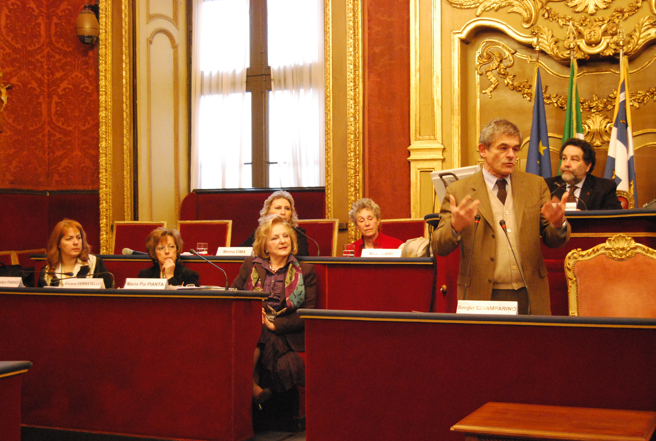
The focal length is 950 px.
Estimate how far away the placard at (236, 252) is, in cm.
710.0
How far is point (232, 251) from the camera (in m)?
7.069
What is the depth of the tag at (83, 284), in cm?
588.0
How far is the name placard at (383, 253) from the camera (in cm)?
582.0
